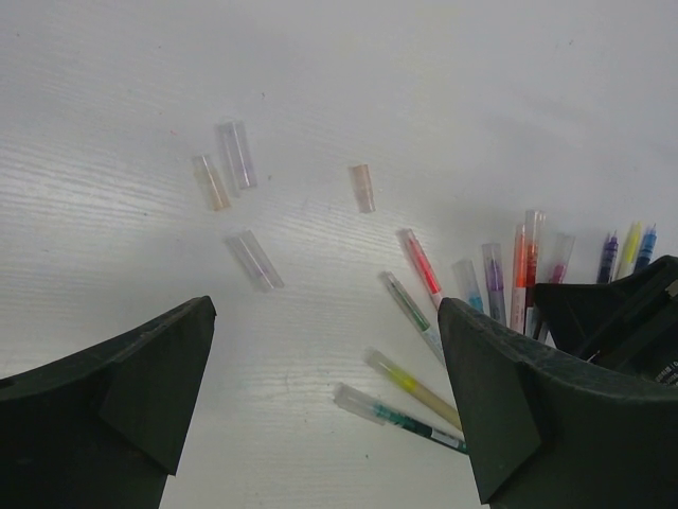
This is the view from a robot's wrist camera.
What's the distance to the surface at 234,240 from the camera position? Report lengths in centimetres.

25.6

depth from camera for the surface at 201,414
Report lengths in centimetres.

25.3

From this vantage point, how far off is the surface at 420,180? Report lengths in centimetres.

30.9

The surface at 532,34 is how far from the camera? Report lengths in centimetres.

34.8

Could you estimate how far the surface at 7,183 is from the camera? Report lengths in centimetres.

20.9

Need the closer of the surface at 581,142 and the surface at 81,300 to the camera.

surface at 81,300

